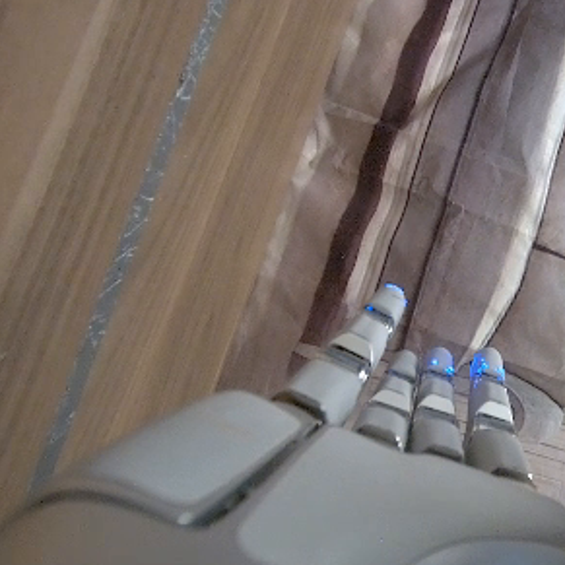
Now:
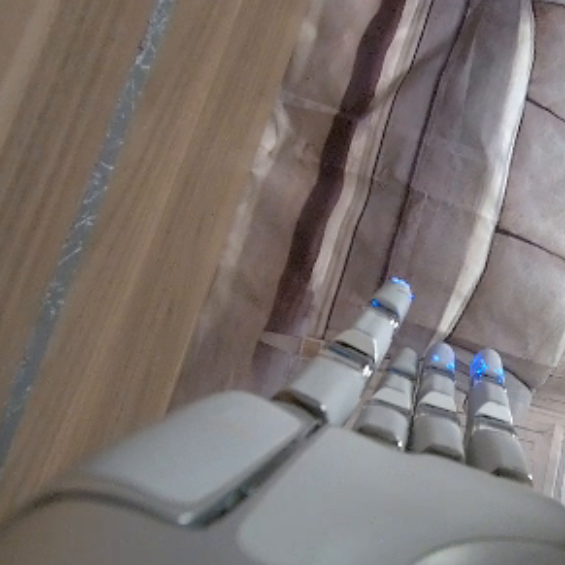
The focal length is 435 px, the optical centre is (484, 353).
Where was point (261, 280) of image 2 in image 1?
[297, 292]
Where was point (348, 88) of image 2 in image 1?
[389, 96]
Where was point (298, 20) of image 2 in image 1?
[341, 28]
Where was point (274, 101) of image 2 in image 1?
[316, 111]
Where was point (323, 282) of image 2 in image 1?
[357, 295]
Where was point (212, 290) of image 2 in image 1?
[251, 299]
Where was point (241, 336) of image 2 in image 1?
[277, 347]
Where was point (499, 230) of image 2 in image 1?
[537, 246]
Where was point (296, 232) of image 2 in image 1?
[332, 244]
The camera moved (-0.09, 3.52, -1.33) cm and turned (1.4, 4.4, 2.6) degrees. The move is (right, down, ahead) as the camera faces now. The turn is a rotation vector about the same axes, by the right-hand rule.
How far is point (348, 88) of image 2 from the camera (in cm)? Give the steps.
Same point in image 1: (389, 96)
Lens distortion: small, but non-square pixels can throw off triangulation
Depth ≈ 56.2 cm
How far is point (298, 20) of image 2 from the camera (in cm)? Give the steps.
Same point in image 1: (341, 28)
Lens distortion: small, but non-square pixels can throw off triangulation
Depth ≈ 53.1 cm
